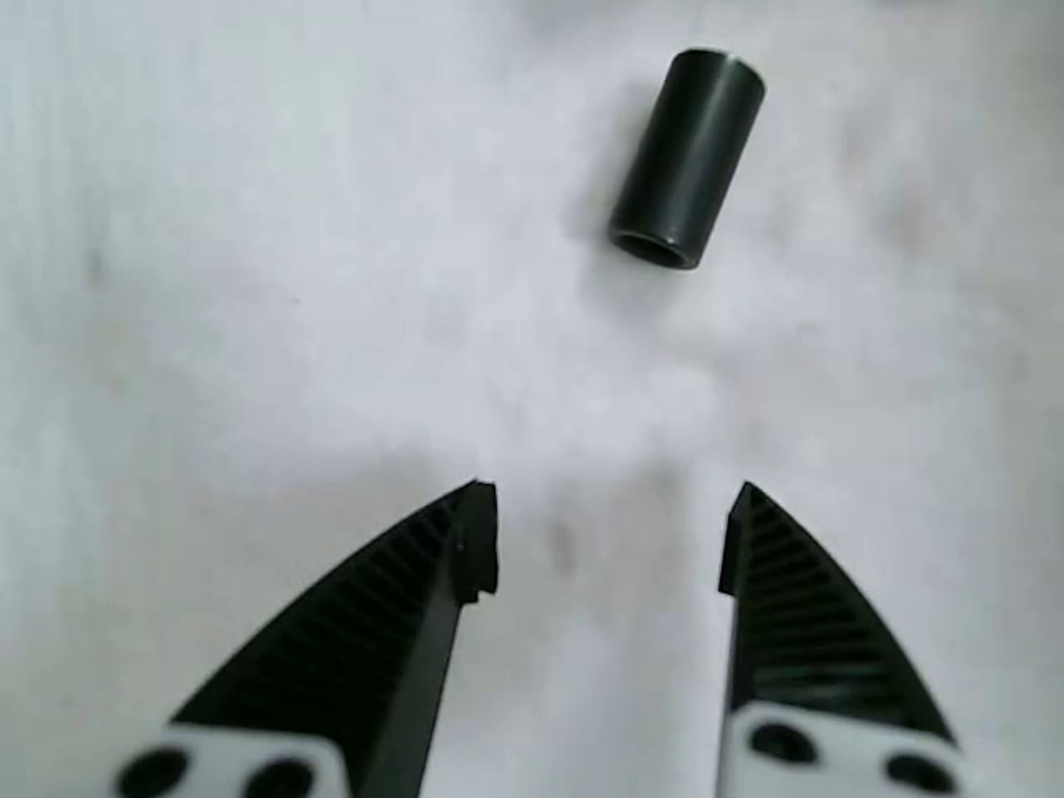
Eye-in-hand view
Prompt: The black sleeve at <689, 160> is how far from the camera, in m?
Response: About 0.129m.

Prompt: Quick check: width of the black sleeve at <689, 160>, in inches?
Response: About 0.7in, judging by the image.

